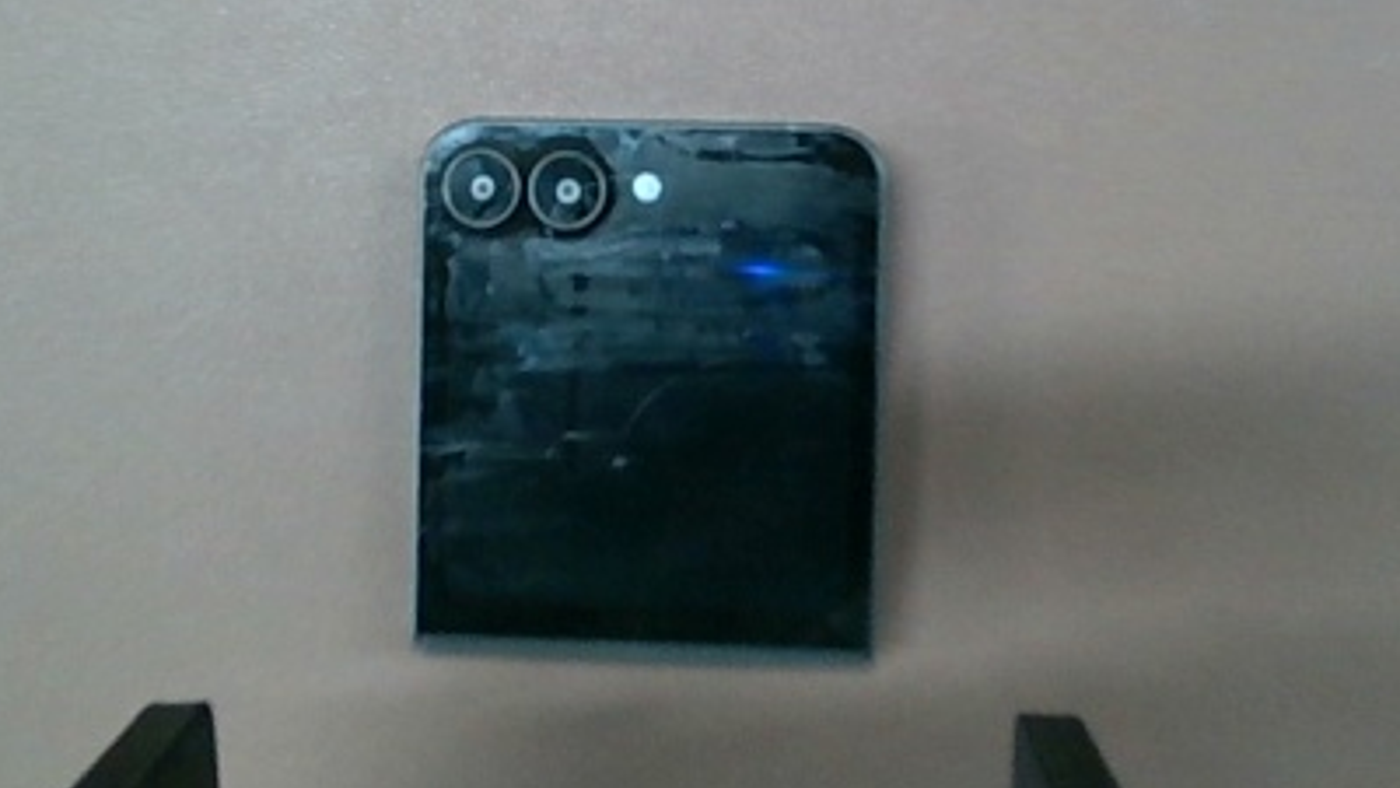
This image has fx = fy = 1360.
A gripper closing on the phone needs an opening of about 69 millimetres.
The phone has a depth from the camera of 205 millimetres.
